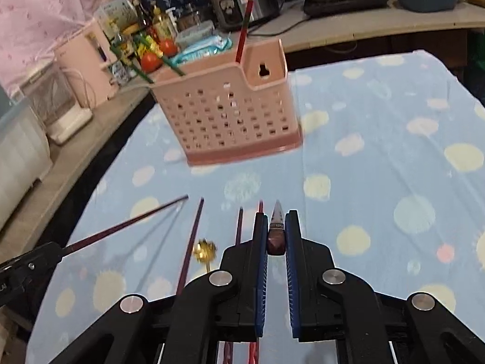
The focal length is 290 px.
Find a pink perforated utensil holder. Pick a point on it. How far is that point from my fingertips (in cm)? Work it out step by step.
Where the fingertips would meet: pixel (279, 230), depth ≈ 12.9 cm
Pink perforated utensil holder: pixel (227, 112), depth ≈ 37.9 cm
Forward = object depth - fingertip depth = 37.9 - 12.9 = 25.0 cm
Right of the fingertips ≈ -6.7 cm
Down from the fingertips ≈ -8.8 cm
Distance = √(forward² + right² + down²) = √(25.0² + (-6.7)² + (-8.8)²) = 27.3 cm
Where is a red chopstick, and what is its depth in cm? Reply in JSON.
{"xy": [240, 49], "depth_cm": 33.7}
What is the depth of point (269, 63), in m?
0.395
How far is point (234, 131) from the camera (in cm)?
39.8
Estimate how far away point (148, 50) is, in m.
1.008
